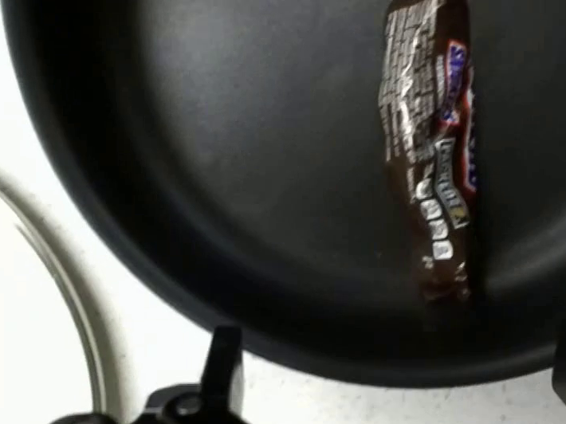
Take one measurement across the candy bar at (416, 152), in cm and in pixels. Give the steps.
Real size ≈ 3.5 cm
Opposite edges: (383, 154), (472, 151)
Apparent size = √((472 − 383)² + (154 − 151)²) = 89 px
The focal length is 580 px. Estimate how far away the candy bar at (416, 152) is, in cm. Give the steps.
Depth = focal length × real size ÷ apparent size = 580 × 3.5 ÷ 89 = 22.8 cm
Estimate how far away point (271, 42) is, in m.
0.245
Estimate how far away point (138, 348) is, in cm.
29.5
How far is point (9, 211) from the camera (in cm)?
28.4
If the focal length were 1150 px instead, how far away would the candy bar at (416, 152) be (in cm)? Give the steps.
Depth = focal length × real size ÷ apparent size = 1150 × 3.5 ÷ 89 = 45.2 cm
